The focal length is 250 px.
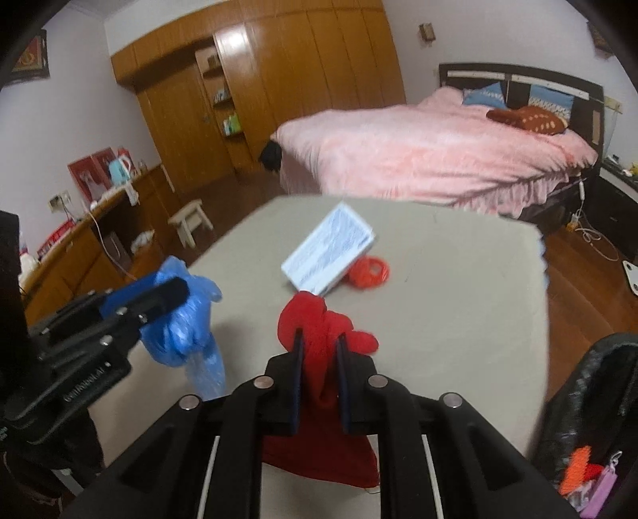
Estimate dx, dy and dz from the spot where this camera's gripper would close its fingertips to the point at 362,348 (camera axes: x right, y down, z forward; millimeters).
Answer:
(23, 5, 0)

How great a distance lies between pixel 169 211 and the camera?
180.2 cm

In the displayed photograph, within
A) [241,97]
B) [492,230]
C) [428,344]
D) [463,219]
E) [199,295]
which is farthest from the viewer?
[241,97]

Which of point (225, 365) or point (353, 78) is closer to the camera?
point (225, 365)

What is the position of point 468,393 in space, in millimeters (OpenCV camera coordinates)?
(130, 105, 166)

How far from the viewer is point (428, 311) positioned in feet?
0.799

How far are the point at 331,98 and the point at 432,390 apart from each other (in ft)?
10.977

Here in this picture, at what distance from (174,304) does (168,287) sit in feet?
0.036

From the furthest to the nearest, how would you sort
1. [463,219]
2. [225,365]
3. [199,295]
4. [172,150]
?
[172,150] > [463,219] > [225,365] > [199,295]

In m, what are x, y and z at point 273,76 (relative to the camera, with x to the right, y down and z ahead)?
(-0.545, -2.351, 2.197)

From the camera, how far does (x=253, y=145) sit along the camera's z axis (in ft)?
8.819

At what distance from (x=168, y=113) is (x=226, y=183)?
1.481m

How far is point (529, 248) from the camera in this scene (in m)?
0.266

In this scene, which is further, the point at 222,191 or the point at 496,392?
the point at 222,191

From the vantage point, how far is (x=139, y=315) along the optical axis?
0.104m

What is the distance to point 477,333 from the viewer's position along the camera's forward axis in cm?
20.5

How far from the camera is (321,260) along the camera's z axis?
266 millimetres

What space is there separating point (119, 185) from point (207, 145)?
222.8 centimetres

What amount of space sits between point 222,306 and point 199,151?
11.652 feet

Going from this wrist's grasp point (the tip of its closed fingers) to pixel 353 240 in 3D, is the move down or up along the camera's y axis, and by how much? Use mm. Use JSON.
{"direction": "up", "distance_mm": 70}

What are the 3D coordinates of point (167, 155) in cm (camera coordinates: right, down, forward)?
(-222.5, -171.3, 279.2)

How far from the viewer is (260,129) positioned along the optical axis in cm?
258.9

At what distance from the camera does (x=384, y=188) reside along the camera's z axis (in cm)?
56.4

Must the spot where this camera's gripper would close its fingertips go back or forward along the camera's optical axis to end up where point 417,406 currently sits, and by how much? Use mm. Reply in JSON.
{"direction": "back", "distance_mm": 61}

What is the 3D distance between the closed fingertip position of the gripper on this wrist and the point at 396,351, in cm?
12.3

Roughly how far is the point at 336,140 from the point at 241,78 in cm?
251.5

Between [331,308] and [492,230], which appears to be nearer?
[331,308]
